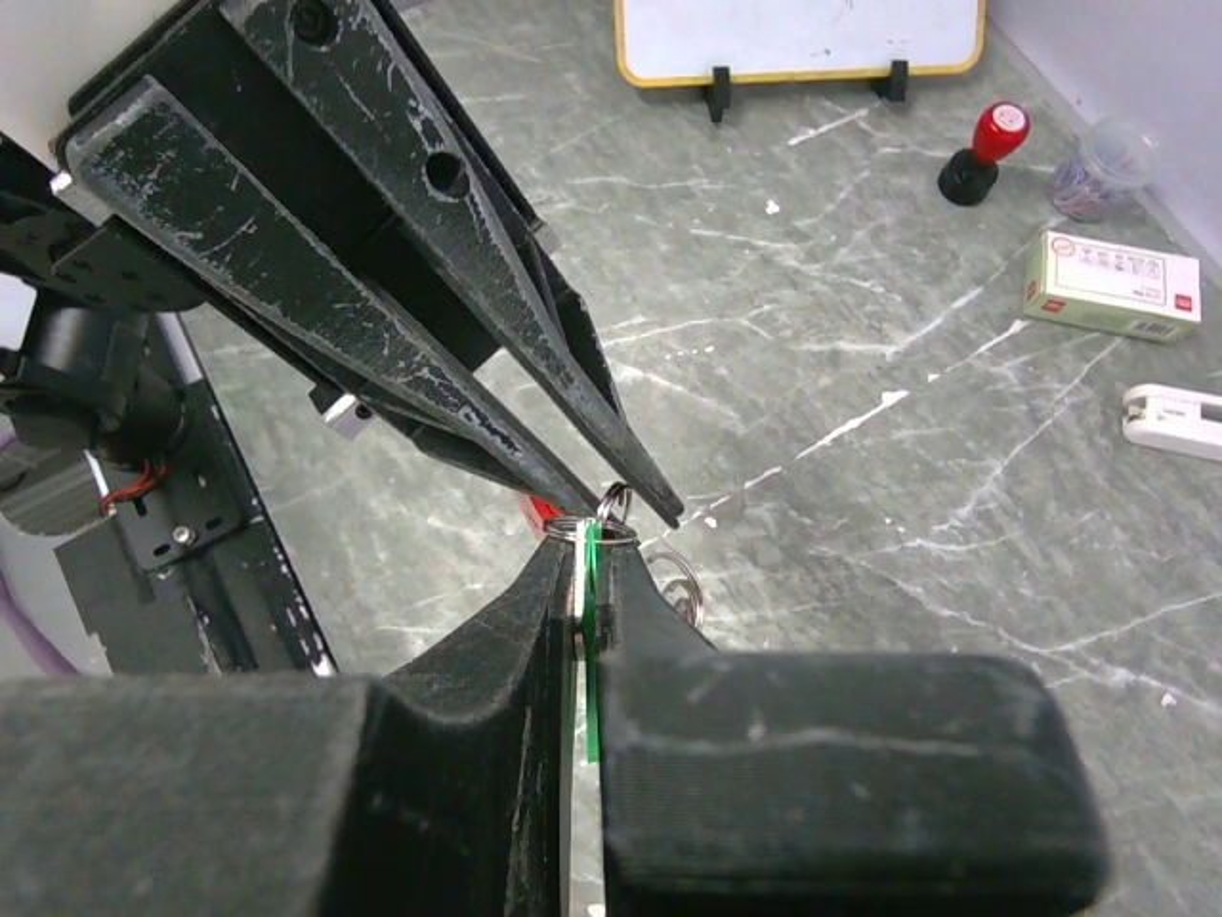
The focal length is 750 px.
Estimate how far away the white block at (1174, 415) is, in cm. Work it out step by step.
Real size ≈ 4.4 cm
Edges: (1167, 449), (1180, 388)
Size in the image = √((1180 - 1167)² + (449 - 388)²) = 62 px
Depth = focal length × real size / size in the image = 750 × 4.4 / 62 = 53.2 cm
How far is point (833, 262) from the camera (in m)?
0.575
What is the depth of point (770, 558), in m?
0.500
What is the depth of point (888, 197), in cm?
59.6
